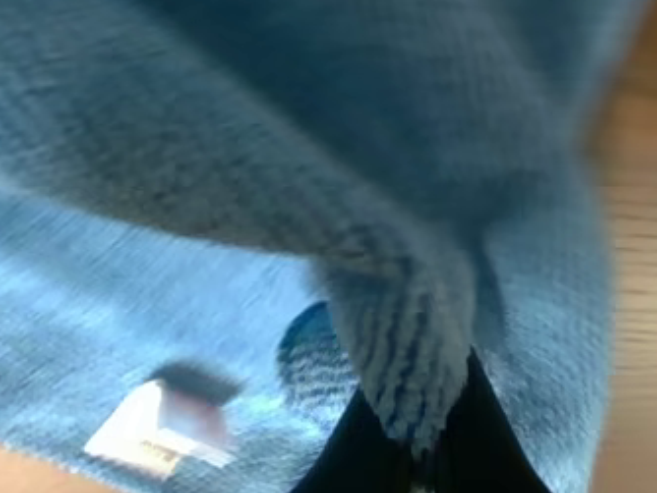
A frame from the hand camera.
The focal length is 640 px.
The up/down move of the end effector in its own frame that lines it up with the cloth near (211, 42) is 1.7 inches up.
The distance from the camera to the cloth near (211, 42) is 4.5 inches.
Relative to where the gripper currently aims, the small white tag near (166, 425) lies 2.3 inches to the left and 1.7 inches down.
